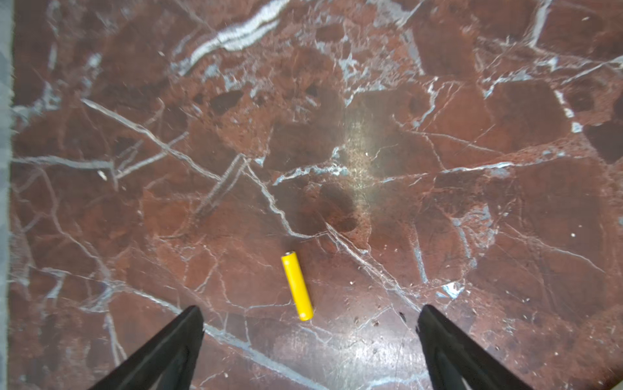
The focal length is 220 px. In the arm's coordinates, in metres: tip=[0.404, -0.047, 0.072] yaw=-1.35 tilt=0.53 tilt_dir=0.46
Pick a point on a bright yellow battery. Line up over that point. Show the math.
Bright yellow battery: at (290, 260)
Spot straight below the gripper: (320, 275)
Offset right in the image ≈ -0.020 m
Offset up in the image ≈ 0.011 m
Image right, in the arm's axes = (cos(yaw), sin(yaw)) = (cos(-1.35), sin(-1.35)) = (0.219, -0.976)
Image up, in the arm's axes = (-sin(yaw), cos(yaw)) = (0.976, 0.219)
Move = offset right × image right + offset up × image up = -0.020 × (0.219, -0.976) + 0.011 × (0.976, 0.219) = (0.006, 0.022) m
Goal = tip + move = (0.404, -0.047) + (0.006, 0.022) = (0.410, -0.025) m
Distance to move = √(0.006² + 0.022²) = 0.023 m
Lined up to begin with (within 0.02 m)? 0.023 ≥ 0.02, so no
